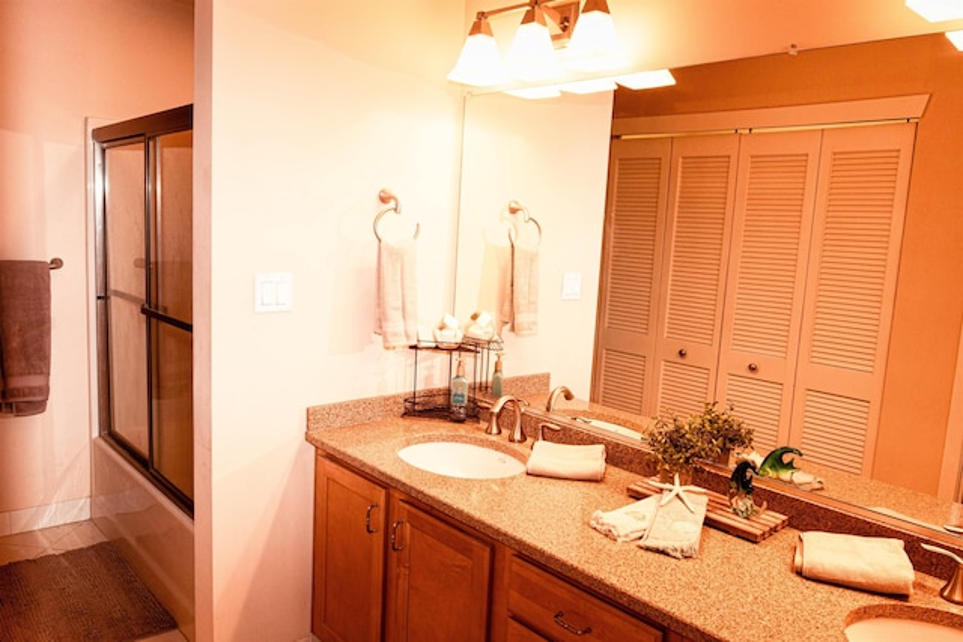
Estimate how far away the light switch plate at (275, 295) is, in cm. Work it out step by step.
Edges: (273, 272), (273, 312)
Actual size ≈ 11.9 cm
Apparent size = 312 − 272 = 40 px
Focal length ≈ 660 px
Distance from the camera = focal length × actual size / apparent size = 660 × 11.9 / 40 = 196.3 cm
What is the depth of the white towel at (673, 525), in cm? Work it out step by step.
Edges: (689, 491), (673, 557)
Actual size ≈ 14.5 cm
Apparent size = √((689 − 673)² + (557 − 491)²) = 68 px
Distance from the camera = focal length × actual size / apparent size = 660 × 14.5 / 68 = 140.7 cm
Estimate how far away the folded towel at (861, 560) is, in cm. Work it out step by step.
Edges: (793, 555), (914, 572)
Actual size ≈ 23.7 cm
Apparent size = √((914 − 793)² + (572 − 555)²) = 122 px
Distance from the camera = focal length × actual size / apparent size = 660 × 23.7 / 122 = 128.2 cm
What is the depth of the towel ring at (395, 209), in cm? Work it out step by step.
Edges: (382, 188), (381, 241)
Actual size ≈ 17.4 cm
Apparent size = √((382 − 381)² + (241 − 188)²) = 53 px
Distance from the camera = focal length × actual size / apparent size = 660 × 17.4 / 53 = 216.7 cm
